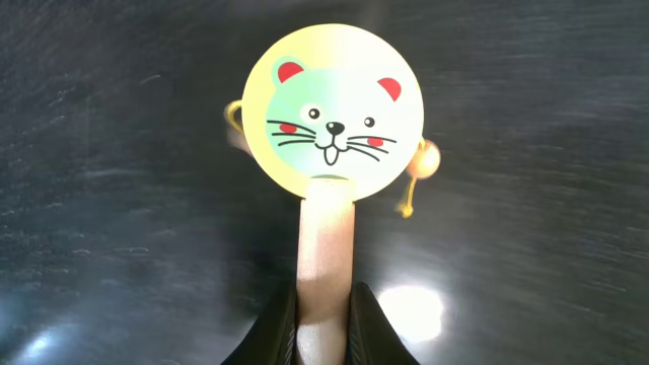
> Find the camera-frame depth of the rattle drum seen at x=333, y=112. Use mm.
roughly 85 mm
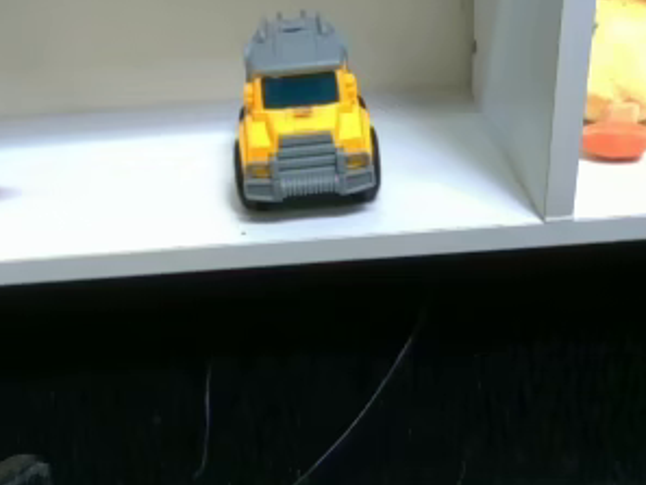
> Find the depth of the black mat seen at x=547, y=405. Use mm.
roughly 332 mm
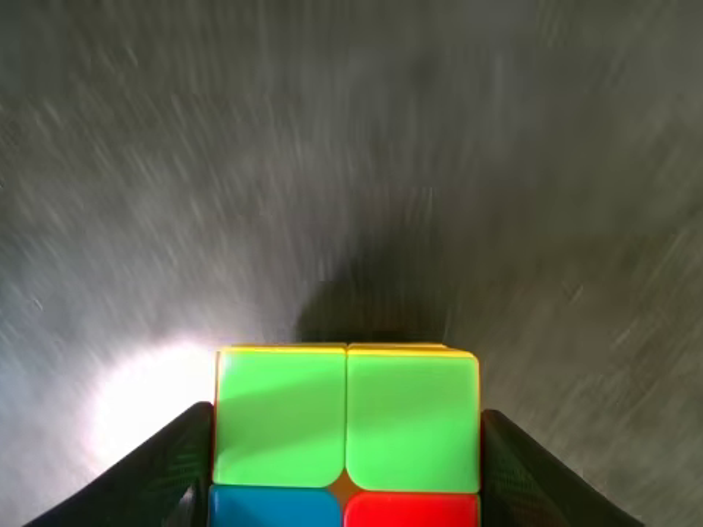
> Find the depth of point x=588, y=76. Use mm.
roughly 165 mm
